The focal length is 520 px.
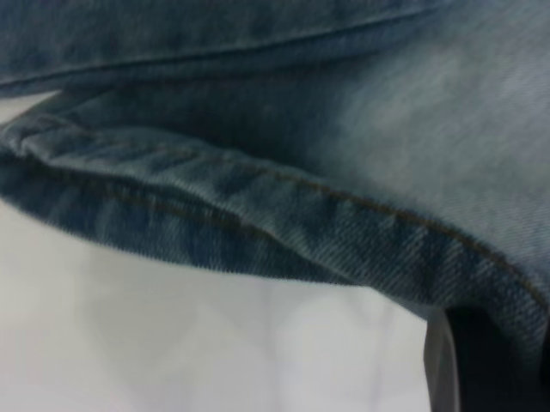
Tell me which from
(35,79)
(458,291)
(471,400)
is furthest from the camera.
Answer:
(35,79)

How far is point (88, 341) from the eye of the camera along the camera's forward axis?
8.92 inches

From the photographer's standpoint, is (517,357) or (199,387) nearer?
(517,357)

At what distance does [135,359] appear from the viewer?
232 millimetres

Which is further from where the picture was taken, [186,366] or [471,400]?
[186,366]

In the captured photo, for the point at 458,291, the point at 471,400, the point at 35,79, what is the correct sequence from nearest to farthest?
the point at 471,400, the point at 458,291, the point at 35,79

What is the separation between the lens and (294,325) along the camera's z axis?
24.3cm

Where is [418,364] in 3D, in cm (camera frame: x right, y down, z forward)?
(6.7, 7.5, 26.0)

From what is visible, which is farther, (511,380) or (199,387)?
(199,387)

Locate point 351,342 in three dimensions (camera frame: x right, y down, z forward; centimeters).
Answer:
(3.3, 6.2, 25.1)

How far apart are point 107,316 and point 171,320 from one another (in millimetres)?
27

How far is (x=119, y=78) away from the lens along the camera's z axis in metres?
0.184

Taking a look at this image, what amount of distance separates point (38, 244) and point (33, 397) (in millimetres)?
69

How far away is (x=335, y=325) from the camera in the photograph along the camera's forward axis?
0.810ft

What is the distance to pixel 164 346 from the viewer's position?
234mm

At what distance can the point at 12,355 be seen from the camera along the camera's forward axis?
0.222 metres

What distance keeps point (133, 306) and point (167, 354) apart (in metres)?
0.027

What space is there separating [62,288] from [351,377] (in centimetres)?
13.8

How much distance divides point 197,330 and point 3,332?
0.258 feet

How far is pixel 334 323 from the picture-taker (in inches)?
9.71

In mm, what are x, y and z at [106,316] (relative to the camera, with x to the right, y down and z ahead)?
(-74, 44, 226)

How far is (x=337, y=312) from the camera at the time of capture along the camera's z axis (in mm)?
246

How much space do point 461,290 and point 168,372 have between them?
6.48 inches
